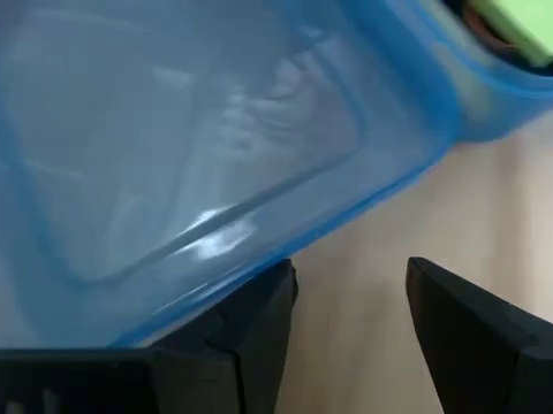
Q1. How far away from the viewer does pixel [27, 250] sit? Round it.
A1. about 12 cm

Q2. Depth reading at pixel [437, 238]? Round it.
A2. about 12 cm

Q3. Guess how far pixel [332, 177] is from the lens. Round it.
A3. about 13 cm

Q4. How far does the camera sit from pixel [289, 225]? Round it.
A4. about 12 cm

